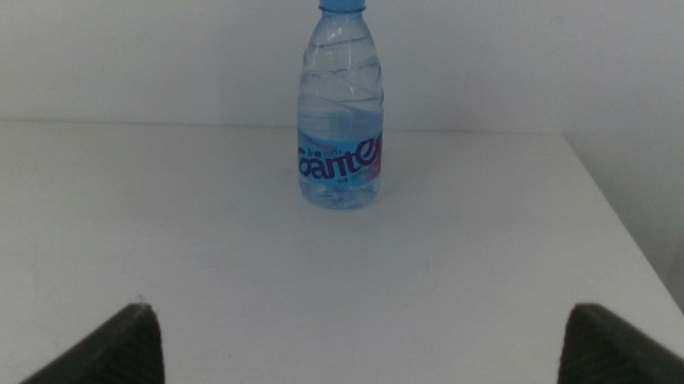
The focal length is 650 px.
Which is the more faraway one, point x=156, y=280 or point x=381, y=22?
point x=381, y=22

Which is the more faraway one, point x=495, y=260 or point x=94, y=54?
point x=94, y=54

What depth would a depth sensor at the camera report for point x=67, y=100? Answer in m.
approximately 0.635 m

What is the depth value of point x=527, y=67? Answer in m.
approximately 0.621 m

